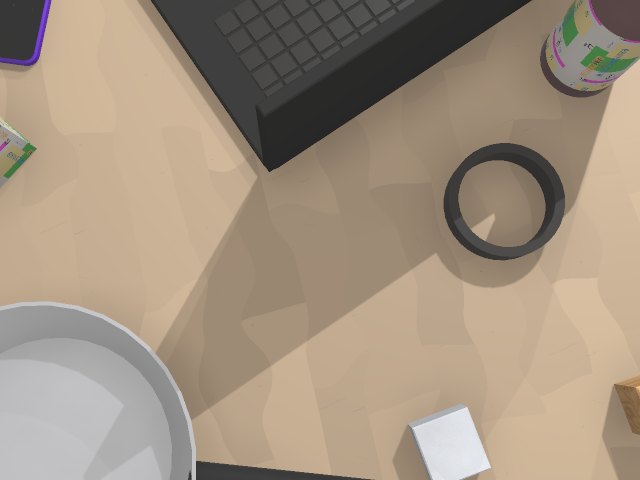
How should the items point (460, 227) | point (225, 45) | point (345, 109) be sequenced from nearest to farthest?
point (345, 109) → point (460, 227) → point (225, 45)

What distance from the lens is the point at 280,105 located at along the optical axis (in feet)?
1.127

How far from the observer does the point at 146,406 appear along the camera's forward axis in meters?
0.524

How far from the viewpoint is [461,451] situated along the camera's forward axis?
0.494 meters

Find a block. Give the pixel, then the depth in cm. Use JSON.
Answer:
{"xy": [449, 444], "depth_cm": 49.5}

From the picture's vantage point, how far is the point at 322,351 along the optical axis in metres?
0.533

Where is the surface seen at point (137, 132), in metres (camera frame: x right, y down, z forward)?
(-0.153, -0.090, 0.560)

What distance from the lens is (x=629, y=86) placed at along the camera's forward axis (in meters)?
0.562

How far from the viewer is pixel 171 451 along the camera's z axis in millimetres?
519

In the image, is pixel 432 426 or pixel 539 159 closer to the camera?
pixel 432 426

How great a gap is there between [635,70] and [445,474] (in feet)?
1.208

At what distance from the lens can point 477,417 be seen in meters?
0.525

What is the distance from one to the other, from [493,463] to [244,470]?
0.194 meters

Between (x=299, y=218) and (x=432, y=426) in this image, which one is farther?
(x=299, y=218)

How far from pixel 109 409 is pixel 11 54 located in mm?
307

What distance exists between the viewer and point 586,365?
0.530 metres

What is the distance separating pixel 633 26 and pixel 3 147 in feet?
1.523

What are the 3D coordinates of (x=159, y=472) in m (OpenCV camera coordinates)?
(-0.124, 0.180, 0.517)
